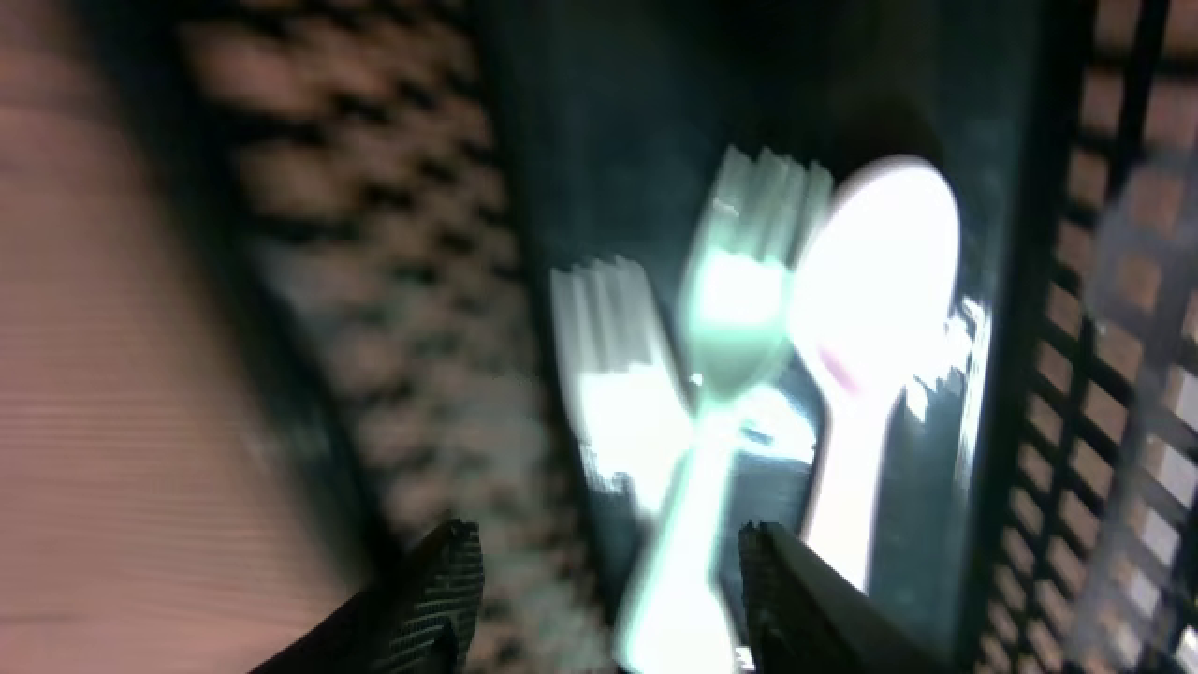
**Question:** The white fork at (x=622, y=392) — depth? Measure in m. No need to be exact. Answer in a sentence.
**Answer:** The white fork at (x=622, y=392) has a depth from the camera of 0.16 m.

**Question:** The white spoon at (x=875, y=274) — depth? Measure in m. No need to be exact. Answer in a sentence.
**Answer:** The white spoon at (x=875, y=274) has a depth from the camera of 0.13 m.

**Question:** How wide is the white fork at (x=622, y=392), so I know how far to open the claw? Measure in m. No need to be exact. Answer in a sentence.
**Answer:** From the image, the width of the white fork at (x=622, y=392) is estimated at 0.03 m.

